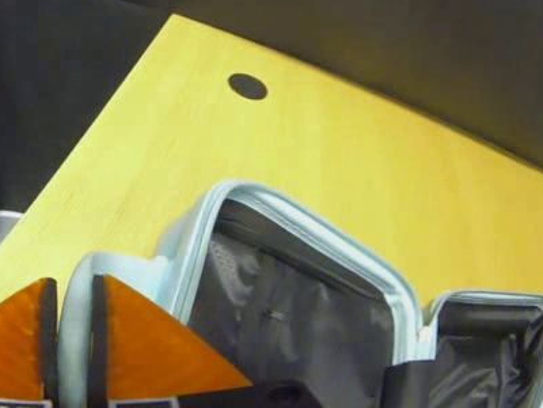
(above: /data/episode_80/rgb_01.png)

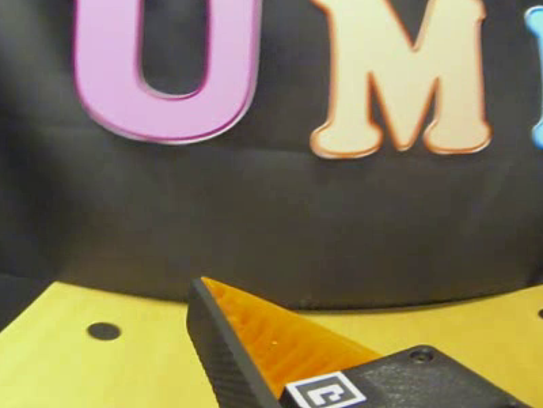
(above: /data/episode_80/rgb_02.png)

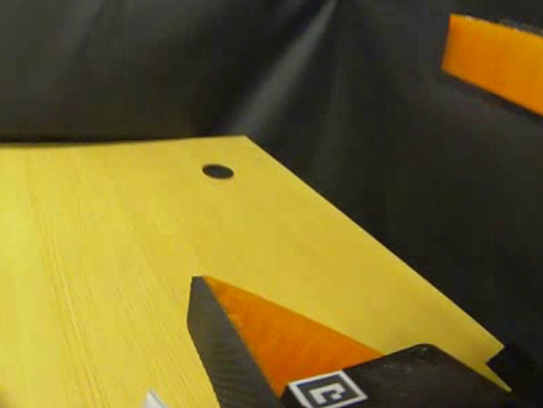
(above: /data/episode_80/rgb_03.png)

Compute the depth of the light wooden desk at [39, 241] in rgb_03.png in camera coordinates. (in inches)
16.3 in
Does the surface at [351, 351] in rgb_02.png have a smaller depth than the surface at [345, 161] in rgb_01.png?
Yes
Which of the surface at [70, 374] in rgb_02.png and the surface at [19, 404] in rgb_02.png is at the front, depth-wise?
The surface at [19, 404] in rgb_02.png
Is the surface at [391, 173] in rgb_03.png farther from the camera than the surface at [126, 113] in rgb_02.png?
Yes
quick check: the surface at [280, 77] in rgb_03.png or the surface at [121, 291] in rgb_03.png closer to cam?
The surface at [121, 291] in rgb_03.png
